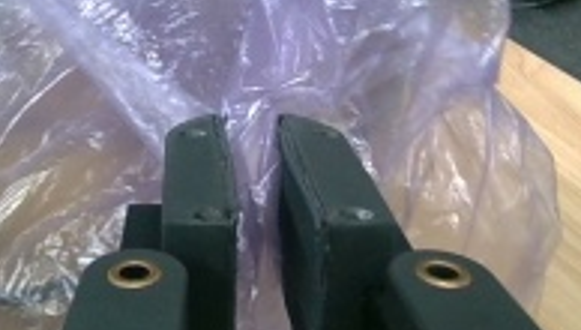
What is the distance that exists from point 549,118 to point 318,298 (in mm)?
451

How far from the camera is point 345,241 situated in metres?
0.08

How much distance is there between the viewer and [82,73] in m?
0.17

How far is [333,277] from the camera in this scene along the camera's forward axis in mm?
84

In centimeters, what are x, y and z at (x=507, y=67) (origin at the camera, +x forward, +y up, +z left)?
(53.8, 7.7, -16.8)

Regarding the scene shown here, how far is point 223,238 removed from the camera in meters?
0.08

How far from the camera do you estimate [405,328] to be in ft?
0.24

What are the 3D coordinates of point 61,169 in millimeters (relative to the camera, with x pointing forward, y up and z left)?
(160, -1, 58)

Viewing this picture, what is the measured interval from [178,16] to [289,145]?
0.09 metres

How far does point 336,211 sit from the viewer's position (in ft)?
0.28

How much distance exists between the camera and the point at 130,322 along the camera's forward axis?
64mm

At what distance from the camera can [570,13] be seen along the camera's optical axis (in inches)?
65.32

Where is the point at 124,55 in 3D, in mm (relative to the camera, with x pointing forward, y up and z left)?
(175, 30, 46)

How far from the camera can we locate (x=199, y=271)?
3.19 inches
